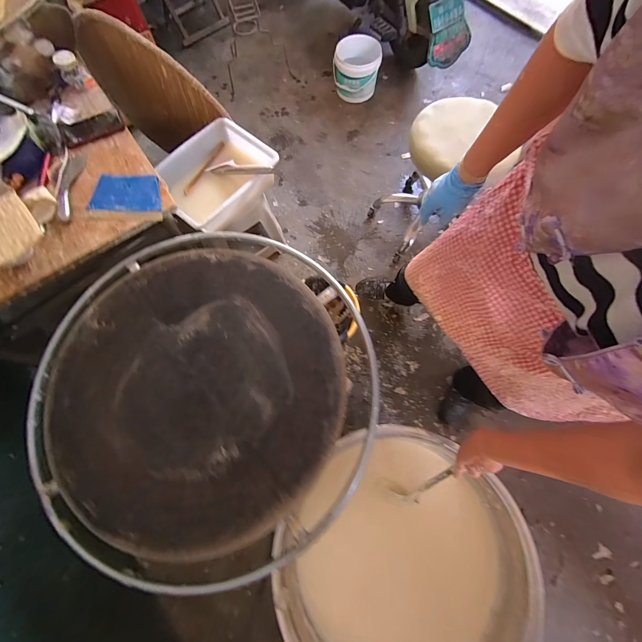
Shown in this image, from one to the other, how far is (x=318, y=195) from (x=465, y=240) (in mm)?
979

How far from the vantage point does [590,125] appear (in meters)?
0.204

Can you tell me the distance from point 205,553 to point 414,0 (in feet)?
6.807

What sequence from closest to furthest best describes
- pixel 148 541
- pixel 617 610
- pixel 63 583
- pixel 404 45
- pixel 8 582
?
pixel 148 541
pixel 8 582
pixel 63 583
pixel 617 610
pixel 404 45

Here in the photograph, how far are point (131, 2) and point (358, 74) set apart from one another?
1.203 meters

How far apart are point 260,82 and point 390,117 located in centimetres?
79.3

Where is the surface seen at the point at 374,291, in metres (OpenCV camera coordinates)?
(0.214, -0.119, 1.146)

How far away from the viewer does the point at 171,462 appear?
0.521 metres

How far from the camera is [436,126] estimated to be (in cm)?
91.1

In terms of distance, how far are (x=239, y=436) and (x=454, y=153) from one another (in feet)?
3.215

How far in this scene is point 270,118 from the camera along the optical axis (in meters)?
1.553

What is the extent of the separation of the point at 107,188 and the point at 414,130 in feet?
2.915

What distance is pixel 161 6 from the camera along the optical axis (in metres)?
1.713

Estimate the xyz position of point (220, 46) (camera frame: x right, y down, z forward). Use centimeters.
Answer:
(-61.9, -168.5, 176.4)

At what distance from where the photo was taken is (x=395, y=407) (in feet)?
3.582

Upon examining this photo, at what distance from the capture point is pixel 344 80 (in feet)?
4.834

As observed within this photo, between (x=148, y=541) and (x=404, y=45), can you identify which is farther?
(x=404, y=45)

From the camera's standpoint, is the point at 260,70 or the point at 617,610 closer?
the point at 617,610

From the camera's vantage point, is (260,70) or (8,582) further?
(260,70)

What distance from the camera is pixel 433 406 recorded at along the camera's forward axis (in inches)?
43.15

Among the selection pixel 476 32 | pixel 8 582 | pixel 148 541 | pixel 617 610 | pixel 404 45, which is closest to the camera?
pixel 148 541

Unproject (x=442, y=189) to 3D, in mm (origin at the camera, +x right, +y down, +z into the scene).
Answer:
(216, -235, 511)

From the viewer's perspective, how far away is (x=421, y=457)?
30.22 inches
